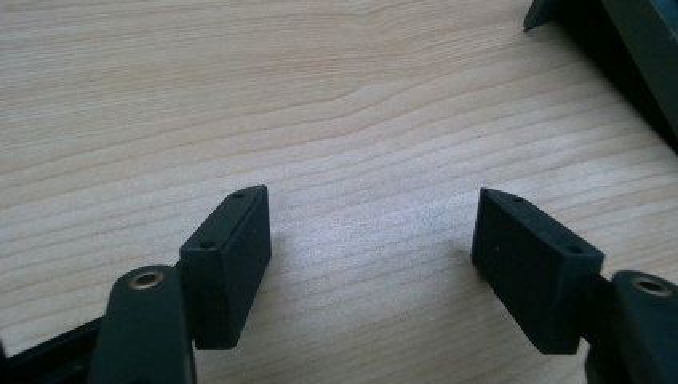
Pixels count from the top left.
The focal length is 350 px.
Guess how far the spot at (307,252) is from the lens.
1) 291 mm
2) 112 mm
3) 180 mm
2) 112 mm
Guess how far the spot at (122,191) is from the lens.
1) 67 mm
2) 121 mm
2) 121 mm
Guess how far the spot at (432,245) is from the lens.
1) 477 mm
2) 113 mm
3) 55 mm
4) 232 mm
2) 113 mm
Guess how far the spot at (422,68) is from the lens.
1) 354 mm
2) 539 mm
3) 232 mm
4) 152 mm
4) 152 mm
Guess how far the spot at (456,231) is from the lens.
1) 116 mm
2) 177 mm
1) 116 mm
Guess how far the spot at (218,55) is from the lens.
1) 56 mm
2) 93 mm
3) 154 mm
3) 154 mm
